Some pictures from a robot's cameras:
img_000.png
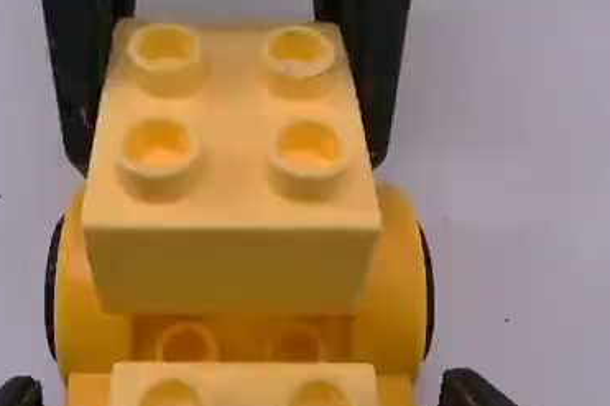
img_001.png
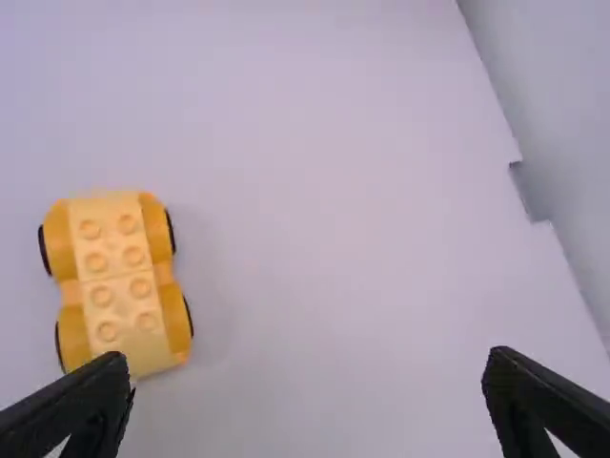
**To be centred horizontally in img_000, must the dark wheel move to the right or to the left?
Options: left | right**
right

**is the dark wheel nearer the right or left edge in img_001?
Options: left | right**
left

